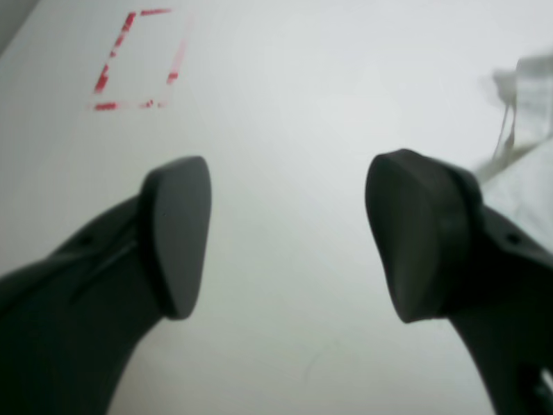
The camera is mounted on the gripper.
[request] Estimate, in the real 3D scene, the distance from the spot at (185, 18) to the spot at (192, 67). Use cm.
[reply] 8.7
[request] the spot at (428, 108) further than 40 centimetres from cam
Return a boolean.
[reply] false
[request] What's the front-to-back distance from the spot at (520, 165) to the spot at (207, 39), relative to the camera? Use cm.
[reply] 19.5
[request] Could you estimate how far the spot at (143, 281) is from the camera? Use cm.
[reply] 8.5
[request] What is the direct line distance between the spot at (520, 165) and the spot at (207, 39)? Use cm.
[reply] 31.5
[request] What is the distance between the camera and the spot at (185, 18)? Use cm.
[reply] 41.5
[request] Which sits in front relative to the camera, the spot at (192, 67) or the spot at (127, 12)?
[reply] spot at (192, 67)
